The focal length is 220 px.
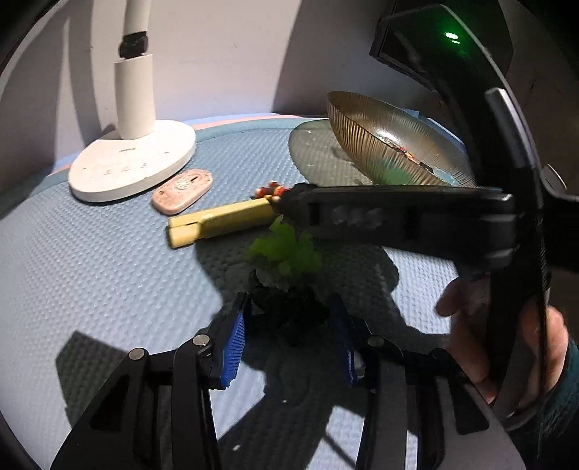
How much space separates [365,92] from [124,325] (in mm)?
570

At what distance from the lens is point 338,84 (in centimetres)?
35.9

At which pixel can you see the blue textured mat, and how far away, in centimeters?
[109,275], 11.4 centimeters

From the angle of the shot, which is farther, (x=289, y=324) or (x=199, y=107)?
(x=199, y=107)

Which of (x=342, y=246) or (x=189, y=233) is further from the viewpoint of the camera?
(x=342, y=246)

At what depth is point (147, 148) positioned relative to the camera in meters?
0.184

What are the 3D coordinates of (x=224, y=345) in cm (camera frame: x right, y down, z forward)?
(-2.3, 3.9, 7.5)

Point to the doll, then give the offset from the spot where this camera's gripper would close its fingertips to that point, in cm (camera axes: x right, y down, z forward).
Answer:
(270, 190), offset (-1.3, -7.8, 5.0)

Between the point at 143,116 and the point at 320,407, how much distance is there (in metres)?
0.309

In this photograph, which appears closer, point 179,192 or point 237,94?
point 179,192

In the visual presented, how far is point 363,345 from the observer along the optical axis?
0.241ft

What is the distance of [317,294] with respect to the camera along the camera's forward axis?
0.468 ft

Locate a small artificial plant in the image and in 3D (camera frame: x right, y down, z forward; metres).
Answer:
(286, 253), at (0.000, 0.007, 0.140)

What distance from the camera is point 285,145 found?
25.7 cm

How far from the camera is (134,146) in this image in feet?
0.601

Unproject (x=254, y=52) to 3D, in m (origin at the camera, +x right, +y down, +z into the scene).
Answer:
(-0.049, -0.290, 0.243)

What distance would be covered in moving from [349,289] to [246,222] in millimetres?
88

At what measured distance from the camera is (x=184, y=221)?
142 millimetres

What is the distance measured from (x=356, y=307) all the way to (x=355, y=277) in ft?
0.078

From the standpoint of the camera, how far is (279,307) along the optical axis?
0.363 feet
